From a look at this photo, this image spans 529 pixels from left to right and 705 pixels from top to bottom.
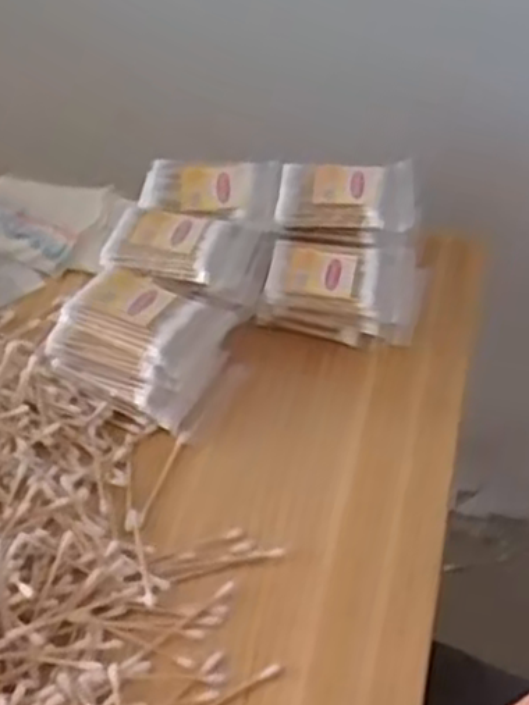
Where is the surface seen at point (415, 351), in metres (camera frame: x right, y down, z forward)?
(0.091, -0.001, 0.605)

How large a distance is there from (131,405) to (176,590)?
0.386 feet

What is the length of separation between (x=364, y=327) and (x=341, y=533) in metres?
0.125

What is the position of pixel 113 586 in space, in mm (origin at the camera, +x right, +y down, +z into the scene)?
(-76, 117, 516)

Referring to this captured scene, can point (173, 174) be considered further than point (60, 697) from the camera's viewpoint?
Yes

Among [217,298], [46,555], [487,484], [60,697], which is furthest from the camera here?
[487,484]

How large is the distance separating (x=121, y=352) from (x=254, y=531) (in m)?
0.123

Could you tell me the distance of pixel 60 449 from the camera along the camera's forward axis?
57.8 centimetres

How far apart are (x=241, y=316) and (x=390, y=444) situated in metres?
0.113

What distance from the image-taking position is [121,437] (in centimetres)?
57.9

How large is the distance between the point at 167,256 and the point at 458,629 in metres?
0.626

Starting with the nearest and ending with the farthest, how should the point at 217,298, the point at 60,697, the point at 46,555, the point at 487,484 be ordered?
the point at 60,697
the point at 46,555
the point at 217,298
the point at 487,484

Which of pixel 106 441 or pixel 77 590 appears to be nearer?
pixel 77 590

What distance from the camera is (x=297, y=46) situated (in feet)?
1.883

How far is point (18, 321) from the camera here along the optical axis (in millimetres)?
646

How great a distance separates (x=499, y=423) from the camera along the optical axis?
0.893 metres

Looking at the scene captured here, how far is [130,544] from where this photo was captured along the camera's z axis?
536 mm

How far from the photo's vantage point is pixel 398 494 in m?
0.556

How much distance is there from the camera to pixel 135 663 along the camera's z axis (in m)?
0.494

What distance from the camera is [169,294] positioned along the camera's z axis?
58.0 centimetres

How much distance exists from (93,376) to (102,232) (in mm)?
125

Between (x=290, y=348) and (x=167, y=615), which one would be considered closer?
(x=167, y=615)

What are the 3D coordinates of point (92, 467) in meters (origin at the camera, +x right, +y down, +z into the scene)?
(-0.095, 0.064, 0.565)
